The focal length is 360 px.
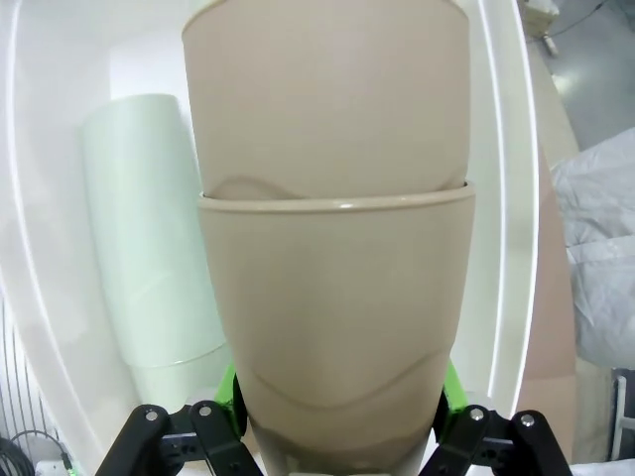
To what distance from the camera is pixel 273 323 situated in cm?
6.7

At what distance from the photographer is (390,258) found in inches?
2.40

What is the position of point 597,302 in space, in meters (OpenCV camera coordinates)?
(0.397, 0.075, 0.387)

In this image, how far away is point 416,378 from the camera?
0.247ft

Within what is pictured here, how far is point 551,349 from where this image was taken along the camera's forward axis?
0.398 m

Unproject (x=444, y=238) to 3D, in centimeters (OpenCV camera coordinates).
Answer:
(2.4, -0.2, 6.5)

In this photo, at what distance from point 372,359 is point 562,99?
2.214 meters

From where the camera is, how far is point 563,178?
1.545 ft

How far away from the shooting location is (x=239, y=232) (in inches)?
2.42

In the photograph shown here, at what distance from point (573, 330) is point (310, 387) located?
0.504 metres

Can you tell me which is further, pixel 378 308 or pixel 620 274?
pixel 620 274

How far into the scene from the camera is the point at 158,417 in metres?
0.085

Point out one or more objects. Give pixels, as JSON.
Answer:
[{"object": "basket", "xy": [496, 198]}]

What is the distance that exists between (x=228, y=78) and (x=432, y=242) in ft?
0.152

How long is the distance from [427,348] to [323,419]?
2.8 cm

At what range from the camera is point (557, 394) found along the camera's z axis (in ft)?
1.268

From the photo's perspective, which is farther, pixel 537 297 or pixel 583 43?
pixel 583 43
